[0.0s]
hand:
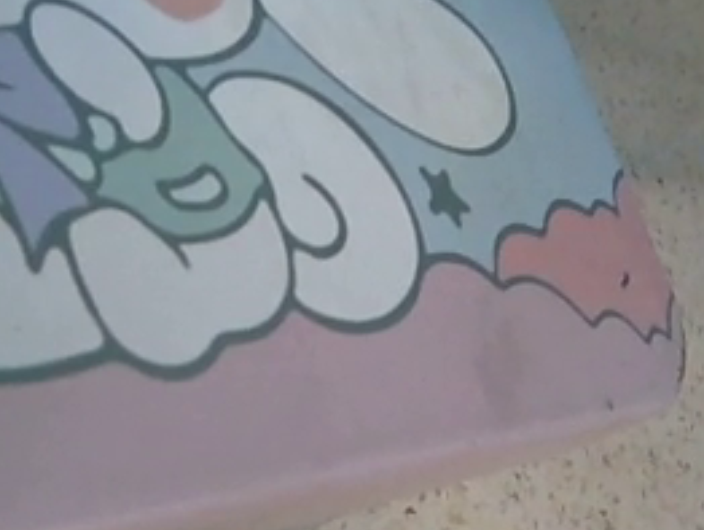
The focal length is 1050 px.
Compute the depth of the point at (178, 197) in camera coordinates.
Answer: Approximately 68 millimeters.
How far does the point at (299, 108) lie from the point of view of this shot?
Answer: Approximately 81 millimeters.
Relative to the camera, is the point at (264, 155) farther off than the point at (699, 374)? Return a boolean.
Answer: False
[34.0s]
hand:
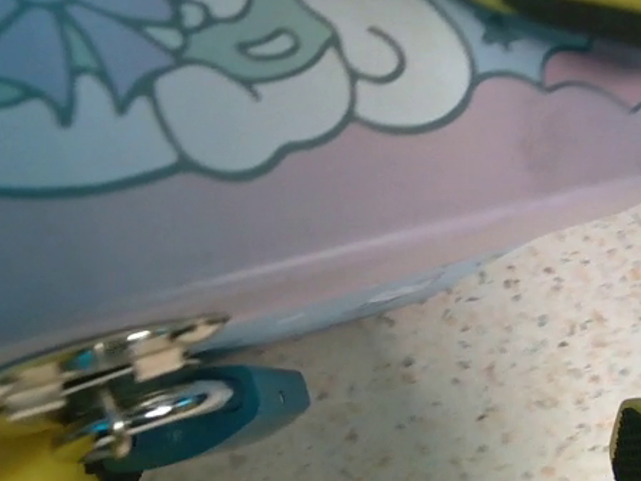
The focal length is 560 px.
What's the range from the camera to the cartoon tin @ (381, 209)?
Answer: Approximately 49 millimeters.
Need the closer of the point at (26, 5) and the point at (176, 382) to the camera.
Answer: The point at (26, 5).
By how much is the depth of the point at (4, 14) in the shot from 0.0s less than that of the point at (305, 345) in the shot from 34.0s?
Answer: 55 millimeters.
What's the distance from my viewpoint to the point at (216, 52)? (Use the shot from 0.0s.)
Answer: Approximately 77 millimeters.
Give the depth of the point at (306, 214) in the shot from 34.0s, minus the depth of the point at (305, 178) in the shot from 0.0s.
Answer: -31 millimeters.
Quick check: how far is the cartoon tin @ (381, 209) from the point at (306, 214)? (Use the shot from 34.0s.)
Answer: Approximately 7 millimeters.
